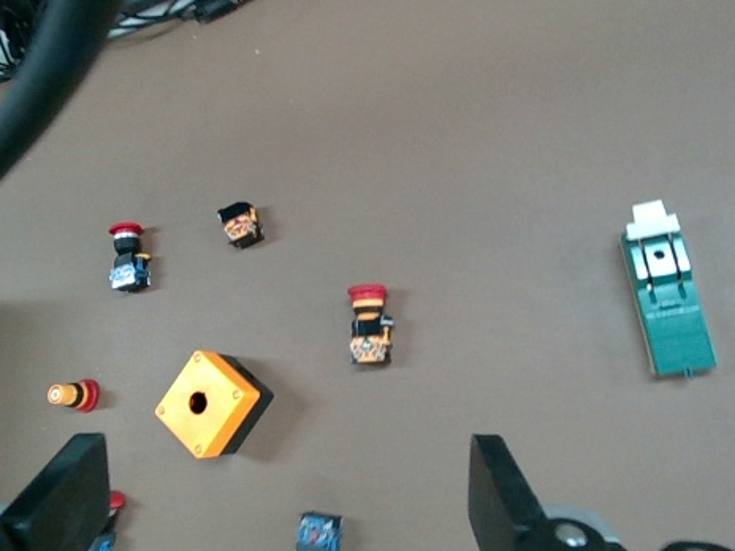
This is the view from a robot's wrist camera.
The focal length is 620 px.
Checking the orange box @ (213, 407) against the load switch @ (667, 304), the farther from the camera turns out to be the orange box.
Between the spot at pixel (578, 338) and the spot at pixel (333, 277), the object deeper in the scene is the spot at pixel (333, 277).
The distance separating the orange box @ (213, 407) and the load switch @ (667, 304) is roughly 41.1 cm.
Of the spot at pixel (208, 241) and the spot at pixel (528, 461), the camera is farther from the spot at pixel (208, 241).
In this image, the depth of the spot at pixel (203, 212) is roughly 71.8 cm.
